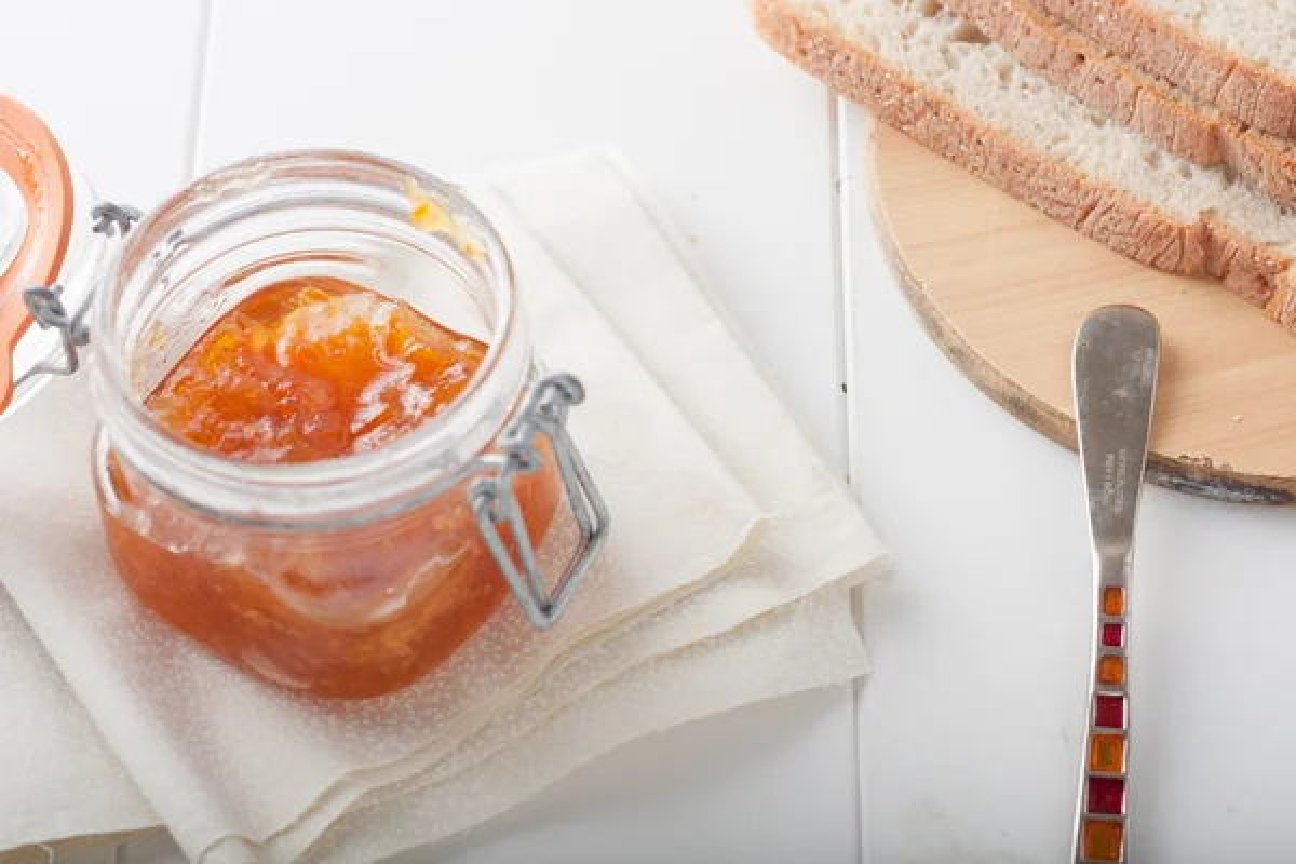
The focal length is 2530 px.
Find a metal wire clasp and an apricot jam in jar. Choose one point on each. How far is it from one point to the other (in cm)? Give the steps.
Metal wire clasp: pixel (510, 513), depth ~ 48.4 cm
Apricot jam in jar: pixel (327, 424), depth ~ 50.1 cm
Difference across the image ~ 4.1 cm
Depth difference = 50.1 - 48.4 = 1.7 cm
Straight-line distance = sqrt(difference across the image**2 + depth difference**2) = sqrt(4.1**2 + 1.7**2) = 4.4 cm
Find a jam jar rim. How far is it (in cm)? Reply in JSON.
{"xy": [325, 478], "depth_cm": 47.1}
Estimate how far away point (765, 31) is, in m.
0.662
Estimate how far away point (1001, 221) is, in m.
0.620
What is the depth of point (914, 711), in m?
0.544
